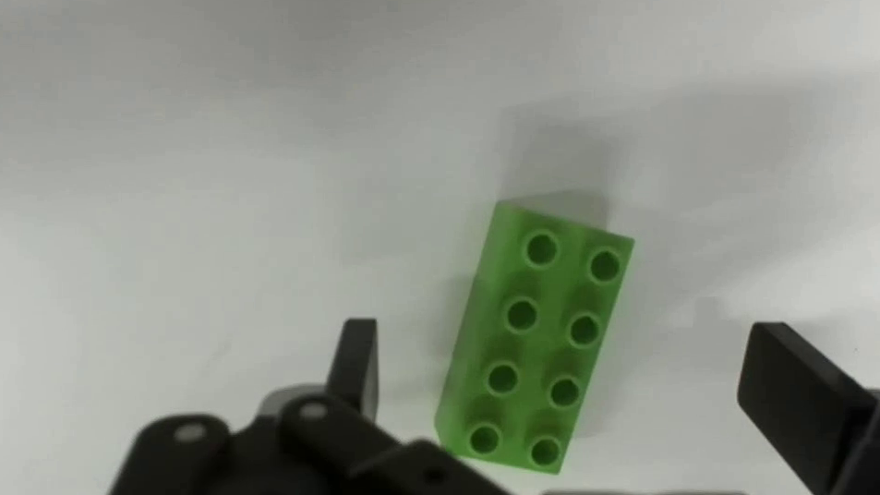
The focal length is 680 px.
Query: How long do you think the green brick is?
Result: 68 mm
